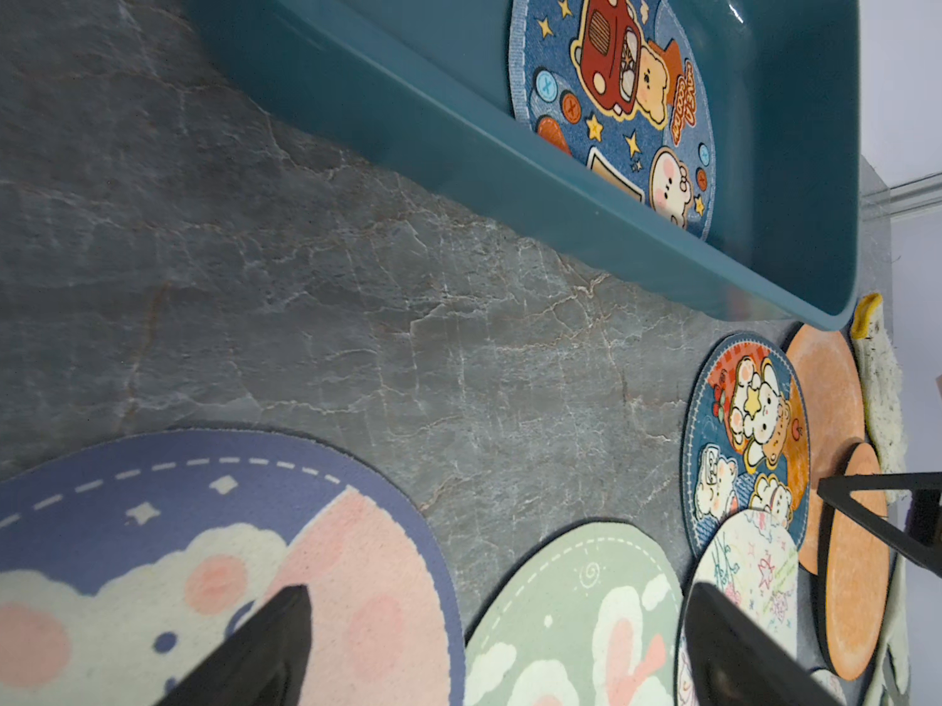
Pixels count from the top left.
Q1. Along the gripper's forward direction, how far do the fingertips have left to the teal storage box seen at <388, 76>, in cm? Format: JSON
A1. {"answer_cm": 5.2}

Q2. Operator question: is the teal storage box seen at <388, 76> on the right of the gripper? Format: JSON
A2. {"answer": false}

